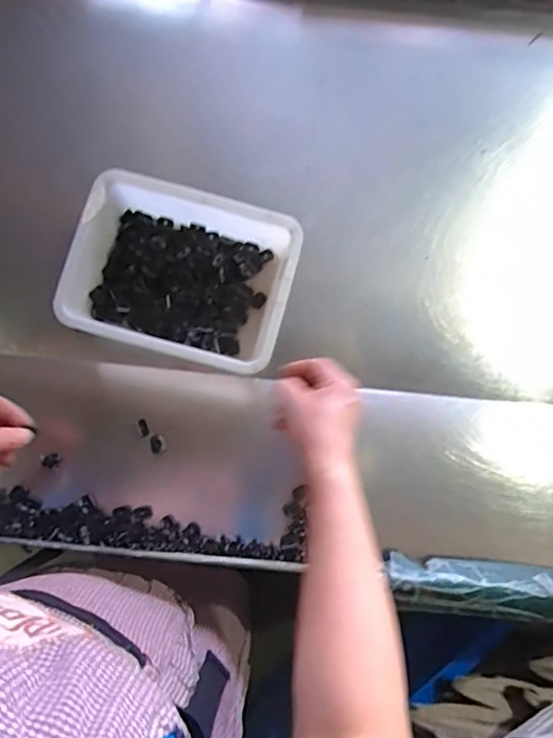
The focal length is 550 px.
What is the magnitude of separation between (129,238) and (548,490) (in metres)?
0.560

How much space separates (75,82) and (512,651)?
109.3 cm

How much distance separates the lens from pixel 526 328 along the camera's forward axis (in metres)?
0.674

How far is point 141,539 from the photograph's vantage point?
59.9 cm

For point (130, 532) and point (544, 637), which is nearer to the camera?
point (130, 532)

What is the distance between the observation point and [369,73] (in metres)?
0.716

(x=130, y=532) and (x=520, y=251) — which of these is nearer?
(x=130, y=532)

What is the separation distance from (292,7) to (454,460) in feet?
2.092

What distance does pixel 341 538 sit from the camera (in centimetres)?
43.0

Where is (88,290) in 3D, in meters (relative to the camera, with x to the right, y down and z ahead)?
(-0.212, -0.089, 0.624)

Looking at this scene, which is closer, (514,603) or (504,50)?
(514,603)

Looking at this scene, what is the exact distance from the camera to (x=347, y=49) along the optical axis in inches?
28.47

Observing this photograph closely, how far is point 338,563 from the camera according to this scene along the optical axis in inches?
16.59

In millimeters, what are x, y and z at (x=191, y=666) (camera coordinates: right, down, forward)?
(-75, 262, 492)

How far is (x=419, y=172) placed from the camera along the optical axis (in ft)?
2.299

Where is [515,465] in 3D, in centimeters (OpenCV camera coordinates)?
(27.5, 11.0, 63.4)

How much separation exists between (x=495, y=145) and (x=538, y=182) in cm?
7.3

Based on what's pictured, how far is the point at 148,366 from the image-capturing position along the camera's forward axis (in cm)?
64.3

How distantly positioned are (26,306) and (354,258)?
39.8 cm

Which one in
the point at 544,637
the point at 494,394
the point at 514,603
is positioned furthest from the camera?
the point at 544,637

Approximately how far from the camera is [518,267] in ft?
2.261

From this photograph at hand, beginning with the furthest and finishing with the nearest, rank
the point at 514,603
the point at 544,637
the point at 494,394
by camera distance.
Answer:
the point at 544,637
the point at 494,394
the point at 514,603

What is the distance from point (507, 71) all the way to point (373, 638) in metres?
0.725
